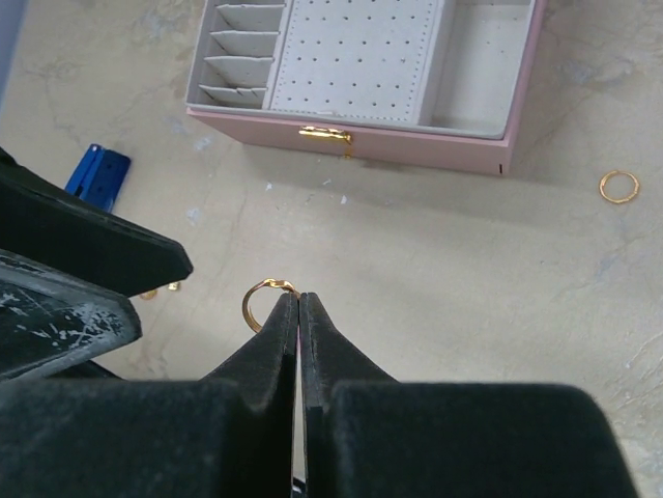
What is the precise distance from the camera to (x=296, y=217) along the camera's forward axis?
0.38m

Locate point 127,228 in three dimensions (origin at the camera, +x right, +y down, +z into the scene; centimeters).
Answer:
(-7.4, -0.7, 15.8)

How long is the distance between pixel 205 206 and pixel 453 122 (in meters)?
0.23

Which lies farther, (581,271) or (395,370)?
(395,370)

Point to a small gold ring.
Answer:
(263, 301)

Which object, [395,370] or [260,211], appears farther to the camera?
[260,211]

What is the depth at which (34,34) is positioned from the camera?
0.53 metres

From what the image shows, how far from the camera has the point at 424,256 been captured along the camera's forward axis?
34.4cm

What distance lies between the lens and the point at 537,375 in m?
0.31

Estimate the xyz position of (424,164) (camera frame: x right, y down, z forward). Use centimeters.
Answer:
(6.9, -6.3, 34.2)

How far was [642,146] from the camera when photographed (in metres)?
0.30

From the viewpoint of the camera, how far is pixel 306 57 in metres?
0.31

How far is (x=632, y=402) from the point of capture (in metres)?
0.29

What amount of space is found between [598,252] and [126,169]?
16.72 inches

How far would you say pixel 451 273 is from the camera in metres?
0.34

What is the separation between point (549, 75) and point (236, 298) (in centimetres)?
29.8

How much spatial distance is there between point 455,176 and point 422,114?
0.08 metres

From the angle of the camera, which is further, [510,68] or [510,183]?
[510,183]
